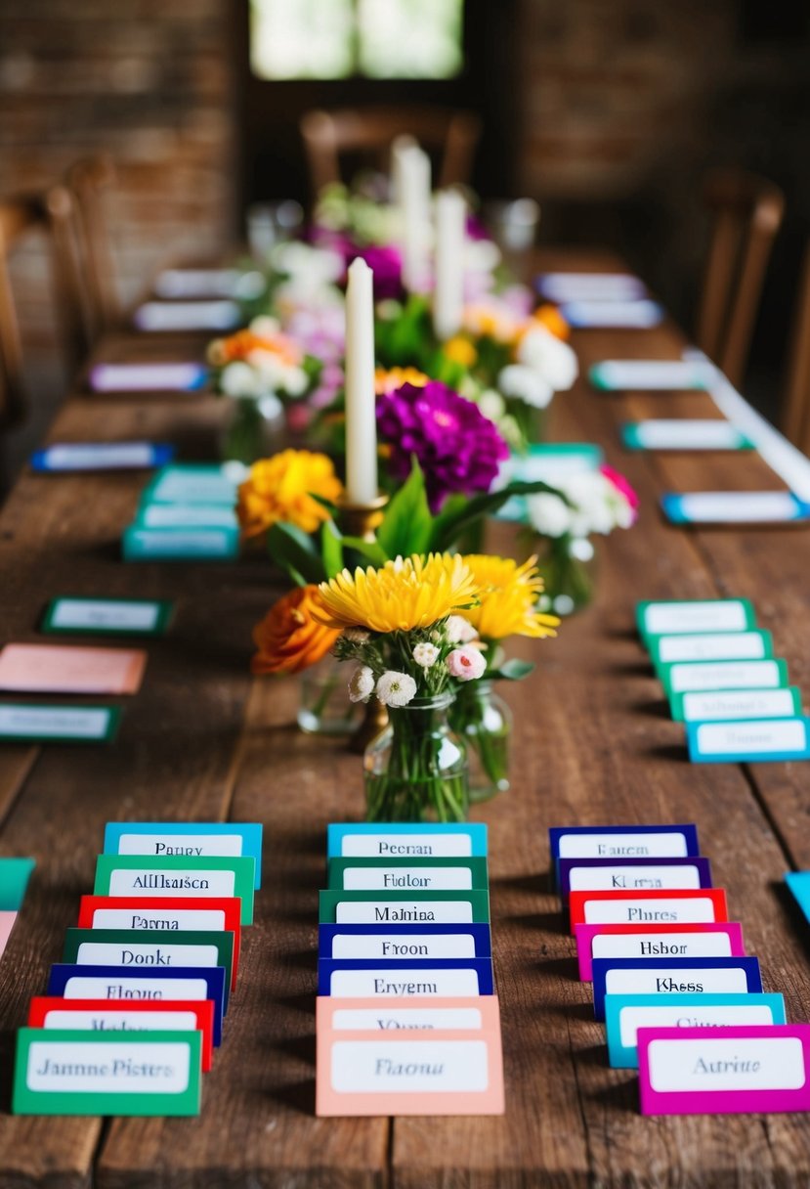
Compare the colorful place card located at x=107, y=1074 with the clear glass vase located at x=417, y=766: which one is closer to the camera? colorful place card
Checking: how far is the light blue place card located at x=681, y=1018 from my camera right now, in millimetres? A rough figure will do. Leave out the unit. 1010
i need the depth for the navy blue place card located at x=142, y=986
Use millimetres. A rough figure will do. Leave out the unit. 1026
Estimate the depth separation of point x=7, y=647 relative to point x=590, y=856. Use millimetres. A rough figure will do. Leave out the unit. 283
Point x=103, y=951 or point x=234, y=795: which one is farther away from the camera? point x=234, y=795
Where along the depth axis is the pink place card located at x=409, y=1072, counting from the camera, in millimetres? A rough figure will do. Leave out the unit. 991
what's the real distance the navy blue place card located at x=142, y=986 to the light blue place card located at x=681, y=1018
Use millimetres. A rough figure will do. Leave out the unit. 274
